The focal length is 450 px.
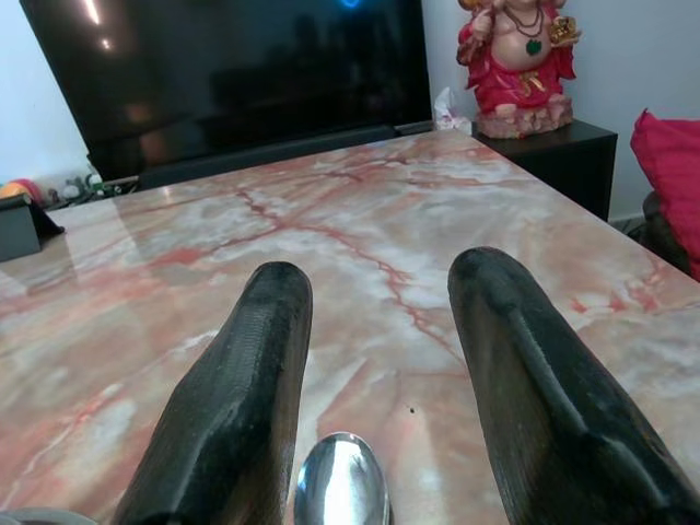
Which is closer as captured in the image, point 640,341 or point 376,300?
point 640,341

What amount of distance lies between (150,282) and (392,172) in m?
0.338

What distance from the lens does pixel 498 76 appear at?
3.843 feet

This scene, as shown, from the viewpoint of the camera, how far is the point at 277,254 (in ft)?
1.424

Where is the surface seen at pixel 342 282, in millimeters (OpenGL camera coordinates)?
(-9, -18, -360)

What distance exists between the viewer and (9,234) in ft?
1.916

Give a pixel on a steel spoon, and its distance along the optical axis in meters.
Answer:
[340,481], 0.178 meters

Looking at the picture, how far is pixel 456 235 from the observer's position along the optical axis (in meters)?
0.398

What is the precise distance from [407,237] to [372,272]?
0.216 feet

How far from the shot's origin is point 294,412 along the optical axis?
0.277 ft

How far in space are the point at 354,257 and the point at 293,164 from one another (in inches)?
16.01

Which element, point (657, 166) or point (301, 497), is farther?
point (657, 166)

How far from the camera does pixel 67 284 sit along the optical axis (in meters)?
0.470

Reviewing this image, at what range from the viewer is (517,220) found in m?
0.403

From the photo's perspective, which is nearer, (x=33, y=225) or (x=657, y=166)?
(x=33, y=225)

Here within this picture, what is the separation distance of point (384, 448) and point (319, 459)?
1.54 inches

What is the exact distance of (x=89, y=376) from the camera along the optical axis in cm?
31.1

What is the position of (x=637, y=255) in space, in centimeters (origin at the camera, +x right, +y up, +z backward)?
(20.7, 0.4, -32.0)
